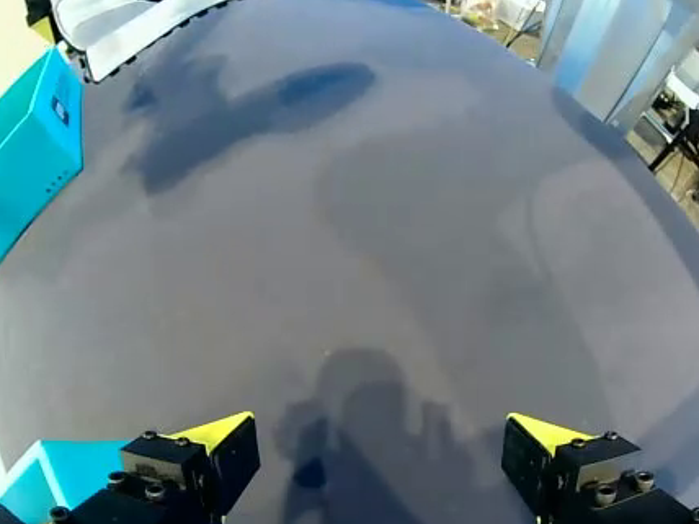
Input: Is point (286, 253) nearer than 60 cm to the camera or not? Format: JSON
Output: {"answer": true}
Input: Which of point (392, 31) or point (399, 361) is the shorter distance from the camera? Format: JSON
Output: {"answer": "point (399, 361)"}
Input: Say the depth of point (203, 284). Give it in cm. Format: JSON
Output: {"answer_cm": 30}
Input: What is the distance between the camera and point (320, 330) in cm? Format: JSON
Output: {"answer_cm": 28}
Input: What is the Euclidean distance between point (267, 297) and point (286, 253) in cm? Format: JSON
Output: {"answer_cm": 4}
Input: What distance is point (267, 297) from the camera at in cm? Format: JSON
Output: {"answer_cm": 29}
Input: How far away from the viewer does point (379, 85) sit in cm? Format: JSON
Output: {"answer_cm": 39}
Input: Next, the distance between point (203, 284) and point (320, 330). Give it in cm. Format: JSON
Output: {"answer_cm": 12}
